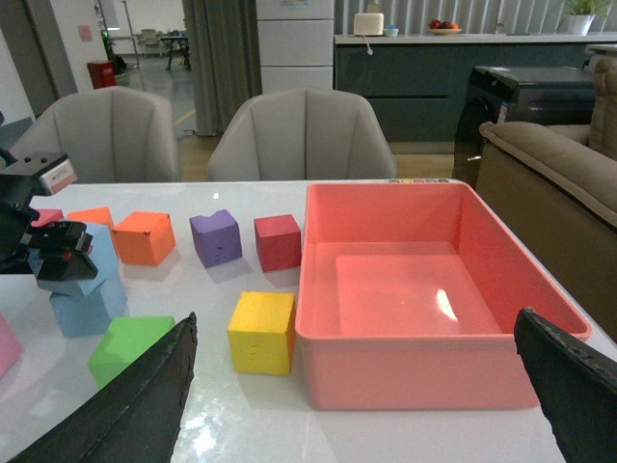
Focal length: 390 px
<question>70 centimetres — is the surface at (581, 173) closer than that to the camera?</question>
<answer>No.</answer>
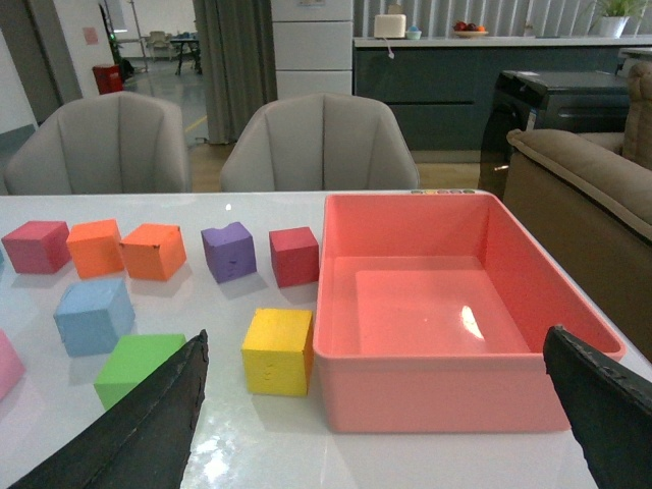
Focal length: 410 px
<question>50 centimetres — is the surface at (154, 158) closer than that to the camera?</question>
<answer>No.</answer>
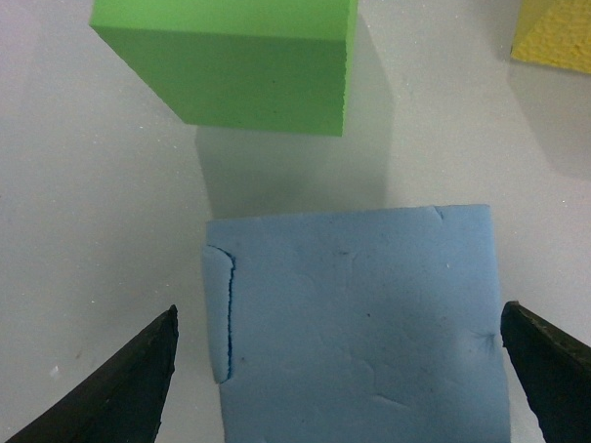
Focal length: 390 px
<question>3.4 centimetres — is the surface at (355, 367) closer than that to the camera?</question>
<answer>No.</answer>
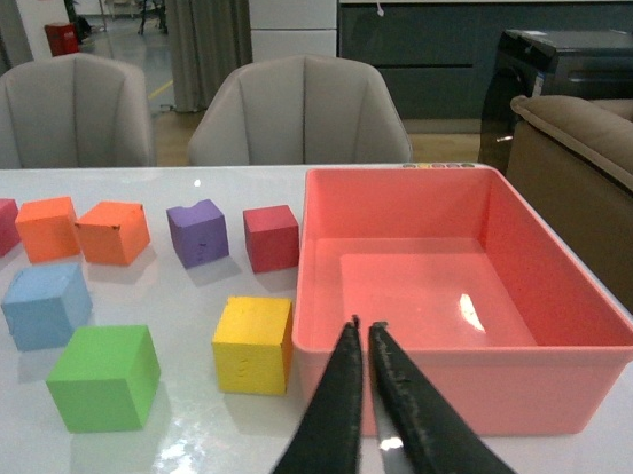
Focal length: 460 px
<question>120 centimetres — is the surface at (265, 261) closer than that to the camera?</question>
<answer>Yes.</answer>
